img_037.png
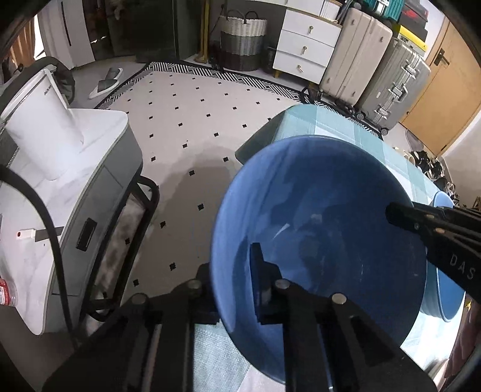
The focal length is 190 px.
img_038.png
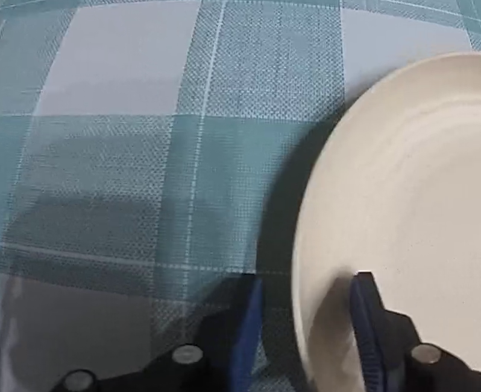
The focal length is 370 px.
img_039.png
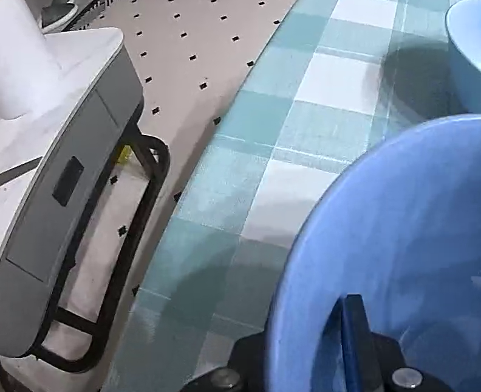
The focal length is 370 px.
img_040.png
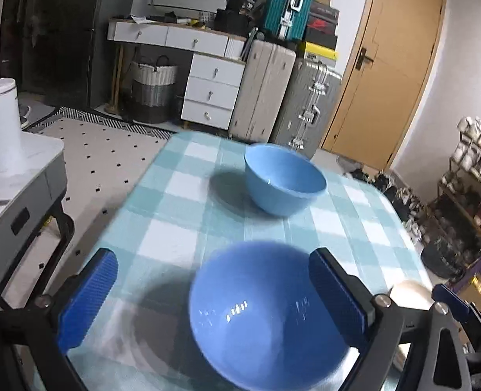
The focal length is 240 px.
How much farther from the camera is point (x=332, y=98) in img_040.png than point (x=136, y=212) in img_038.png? 126.9 cm
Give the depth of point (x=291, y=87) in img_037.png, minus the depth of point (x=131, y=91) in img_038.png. 89.7 cm
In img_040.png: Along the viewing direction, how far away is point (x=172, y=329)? 23.1 cm
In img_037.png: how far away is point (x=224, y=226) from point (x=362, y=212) 13.2 cm
